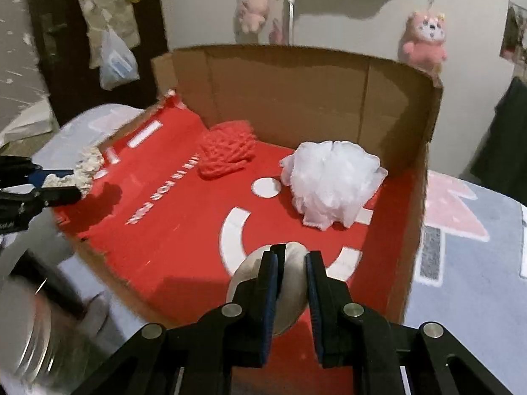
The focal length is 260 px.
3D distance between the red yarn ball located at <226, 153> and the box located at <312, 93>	12 cm.
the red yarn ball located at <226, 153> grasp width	7 cm.
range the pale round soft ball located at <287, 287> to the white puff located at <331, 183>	13 cm.
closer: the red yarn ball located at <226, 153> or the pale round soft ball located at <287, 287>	The pale round soft ball.
